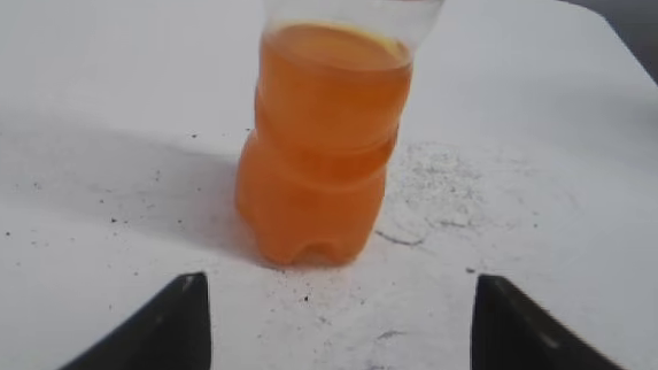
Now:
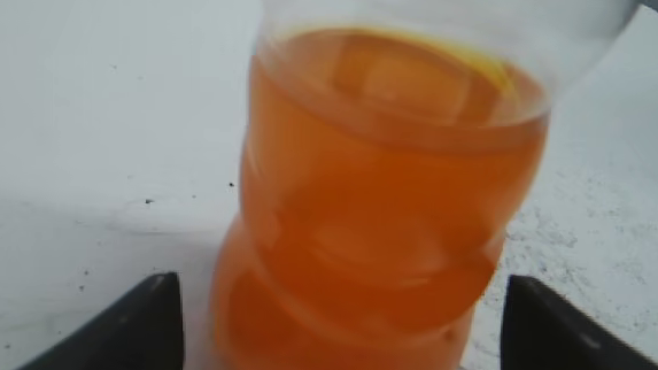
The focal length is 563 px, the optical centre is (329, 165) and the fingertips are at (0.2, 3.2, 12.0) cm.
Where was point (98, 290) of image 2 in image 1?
[166, 181]
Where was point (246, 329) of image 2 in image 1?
[255, 187]
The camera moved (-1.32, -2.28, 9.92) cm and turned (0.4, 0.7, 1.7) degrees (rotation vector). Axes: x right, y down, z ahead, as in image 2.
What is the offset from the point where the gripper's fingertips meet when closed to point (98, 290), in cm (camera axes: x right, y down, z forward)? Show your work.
Match in image 1: (166, 181)
Lens distortion: small
Without the rotation = (166, 181) rotated by (-0.4, -0.7, -1.7) degrees = (159, 190)
Disparity in y = 190 - 290 = -100 px
Pixels from centre = 190 - 165 = 25 px
Depth = (focal length × move down - pixels from centre × move ahead) / disparity = (563 × (-2.28) - 25 × 9.92) / (-100) = (-1283.64 - 248) / (-100) = -1531.64 / (-100) = 15.3 cm
Right of the camera = (x - centre x) × depth / focal length = (98 - 329) × 15.3 / 563 = -6.3 cm
Down from the camera = (y - centre y) × depth / focal length = (290 - 165) × 15.3 / 563 = 3.4 cm
From the fingertips = (right, down, depth) - fingertips = (-6.3, 3.4, 15.3) - (0.2, 3.2, 12.0) = (-6.5, 0.2, 3.3) cm
Is that point where the fingertips would close? no
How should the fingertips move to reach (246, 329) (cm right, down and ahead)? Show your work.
Match in image 1: (255, 187)
Lens distortion: small
Without the rotation = (255, 187) rotated by (-0.4, -0.7, -1.7) degrees = (249, 193)
Disparity in y = 193 - 329 = -136 px
Pixels from centre = 193 - 165 = 28 px
Depth = (focal length × move down - pixels from centre × move ahead) / disparity = (563 × (-2.28) - 28 × 9.92) / (-136) = (-1283.64 - 277.76) / (-136) = -1561.4 / (-136) = 11.5 cm
Right of the camera = (x - centre x) × depth / focal length = (246 - 329) × 11.5 / 563 = -1.7 cm
Down from the camera = (y - centre y) × depth / focal length = (329 - 165) × 11.5 / 563 = 3.3 cm
From the fingertips = (right, down, depth) - fingertips = (-1.7, 3.3, 11.5) - (0.2, 3.2, 12.0) = (-1.9, 0.1, -0.5) cm
Is that point where the fingertips would close? yes
